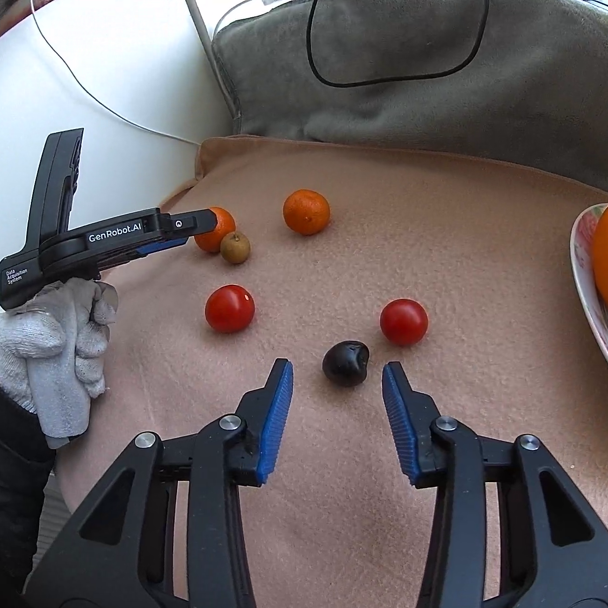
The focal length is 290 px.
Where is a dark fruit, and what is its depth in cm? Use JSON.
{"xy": [344, 364], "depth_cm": 13.4}
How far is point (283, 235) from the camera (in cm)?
23.0
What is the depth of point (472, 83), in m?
0.16
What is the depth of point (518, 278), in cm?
15.4
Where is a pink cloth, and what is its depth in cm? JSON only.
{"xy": [466, 237], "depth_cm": 18.3}
